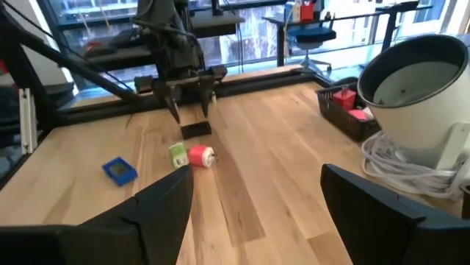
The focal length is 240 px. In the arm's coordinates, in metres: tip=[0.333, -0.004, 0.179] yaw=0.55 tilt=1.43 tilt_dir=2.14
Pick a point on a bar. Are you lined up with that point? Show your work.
Bar: at (194, 130)
Going straight down, the gripper lands: below the picture
Error right in the picture: about -0.125 m
Error up in the picture: about 0.353 m
Picture right, in the arm's axes = (cos(yaw), sin(yaw)) = (cos(0.55), sin(0.55)) = (0.853, 0.523)
Picture up, in the arm's axes = (-sin(yaw), cos(yaw)) = (-0.523, 0.853)
Move = error right * picture right + error up * picture up = -0.125 * (0.853, 0.523) + 0.353 * (-0.523, 0.853) = (-0.291, 0.236) m
New position = tip + move = (0.333, -0.004) + (-0.291, 0.236) = (0.042, 0.232) m
Length of the move = sqrt((-0.291)^2 + 0.236^2) = 0.375 m
Lined up (within 0.02 m)? 0.375 >= 0.02, so no
